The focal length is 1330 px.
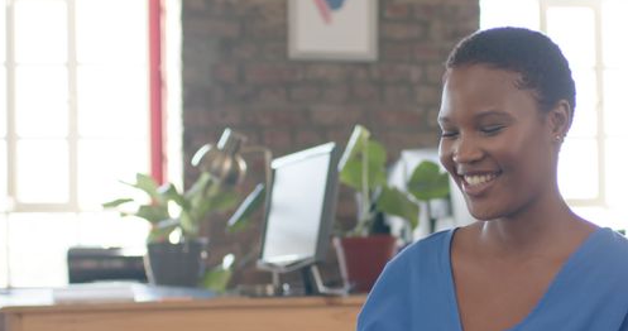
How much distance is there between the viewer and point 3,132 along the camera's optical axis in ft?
17.9

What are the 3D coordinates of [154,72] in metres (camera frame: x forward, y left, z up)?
(5.56, 0.66, 0.38)

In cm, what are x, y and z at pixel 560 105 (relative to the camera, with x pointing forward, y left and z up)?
(172, -32, 8)

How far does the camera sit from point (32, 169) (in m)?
5.46

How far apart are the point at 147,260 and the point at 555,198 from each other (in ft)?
9.26

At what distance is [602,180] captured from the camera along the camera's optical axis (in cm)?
583

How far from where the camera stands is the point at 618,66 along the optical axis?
5.90 meters

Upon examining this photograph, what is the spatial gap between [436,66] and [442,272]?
377 cm

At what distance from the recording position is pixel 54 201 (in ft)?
17.9

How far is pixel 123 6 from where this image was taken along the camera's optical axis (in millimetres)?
5561

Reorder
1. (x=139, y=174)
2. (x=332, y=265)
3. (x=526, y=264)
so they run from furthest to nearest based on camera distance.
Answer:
(x=332, y=265) > (x=139, y=174) > (x=526, y=264)

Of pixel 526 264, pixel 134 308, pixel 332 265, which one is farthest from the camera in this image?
pixel 332 265

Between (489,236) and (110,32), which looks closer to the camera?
(489,236)

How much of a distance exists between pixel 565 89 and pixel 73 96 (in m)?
4.01

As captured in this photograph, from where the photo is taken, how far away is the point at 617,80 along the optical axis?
5894 millimetres

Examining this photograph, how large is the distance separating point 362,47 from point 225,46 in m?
0.55

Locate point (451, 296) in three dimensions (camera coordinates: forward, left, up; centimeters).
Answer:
(173, -18, -17)

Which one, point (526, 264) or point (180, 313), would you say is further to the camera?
point (180, 313)

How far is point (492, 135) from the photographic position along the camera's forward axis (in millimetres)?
1683

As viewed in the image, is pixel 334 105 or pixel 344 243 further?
pixel 334 105

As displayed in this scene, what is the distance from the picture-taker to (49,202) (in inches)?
215

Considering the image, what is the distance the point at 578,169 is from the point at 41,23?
2373 millimetres

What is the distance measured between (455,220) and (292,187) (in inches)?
17.9
